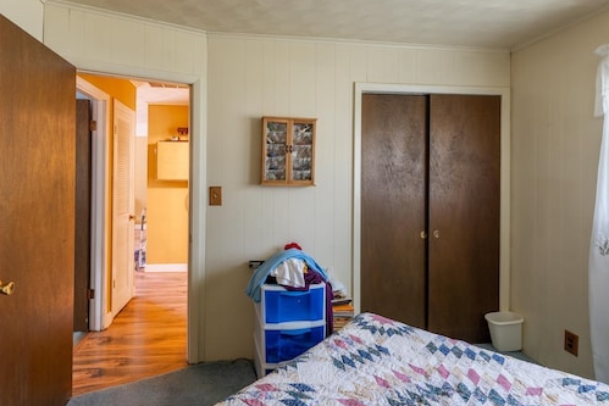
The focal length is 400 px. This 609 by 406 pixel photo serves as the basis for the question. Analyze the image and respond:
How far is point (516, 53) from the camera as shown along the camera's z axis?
116 inches

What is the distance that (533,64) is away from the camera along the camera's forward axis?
277cm

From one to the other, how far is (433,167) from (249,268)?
1.57 metres

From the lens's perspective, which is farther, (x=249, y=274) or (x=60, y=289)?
(x=249, y=274)

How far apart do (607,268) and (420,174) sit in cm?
129

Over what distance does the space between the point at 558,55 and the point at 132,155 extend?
151 inches

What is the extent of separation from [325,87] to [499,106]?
139 cm

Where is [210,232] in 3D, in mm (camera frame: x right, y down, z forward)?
(-651, 200, 2784)

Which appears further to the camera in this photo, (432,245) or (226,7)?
(432,245)

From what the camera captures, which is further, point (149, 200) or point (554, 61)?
point (149, 200)

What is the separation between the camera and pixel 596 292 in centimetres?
220

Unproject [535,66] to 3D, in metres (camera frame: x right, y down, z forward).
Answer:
(1.65, -0.98, 2.76)

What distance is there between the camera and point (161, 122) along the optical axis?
5.52 metres

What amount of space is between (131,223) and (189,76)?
2103mm

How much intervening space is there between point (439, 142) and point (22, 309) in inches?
108

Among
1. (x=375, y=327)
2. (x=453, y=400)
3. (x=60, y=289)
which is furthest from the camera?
(x=60, y=289)

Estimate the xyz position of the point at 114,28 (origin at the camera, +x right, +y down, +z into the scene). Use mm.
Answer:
(-1165, -1071, 2417)

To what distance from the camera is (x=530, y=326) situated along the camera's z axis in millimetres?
2910

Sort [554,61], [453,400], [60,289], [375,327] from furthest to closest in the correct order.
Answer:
[554,61]
[60,289]
[375,327]
[453,400]

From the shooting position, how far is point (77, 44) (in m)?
2.33

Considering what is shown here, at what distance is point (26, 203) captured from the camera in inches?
71.7

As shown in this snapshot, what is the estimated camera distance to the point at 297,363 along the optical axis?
152 cm

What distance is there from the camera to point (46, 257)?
2.03 metres
